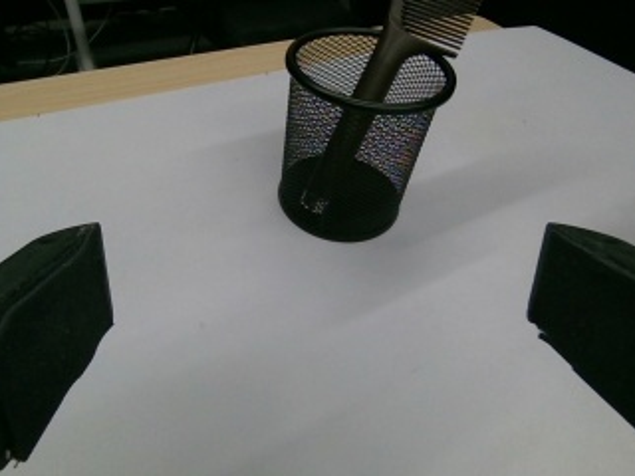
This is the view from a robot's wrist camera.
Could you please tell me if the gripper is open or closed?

It is open.

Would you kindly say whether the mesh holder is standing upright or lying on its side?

The mesh holder is standing upright.

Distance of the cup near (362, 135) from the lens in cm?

21.8 cm

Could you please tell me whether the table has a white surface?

Yes, it does.

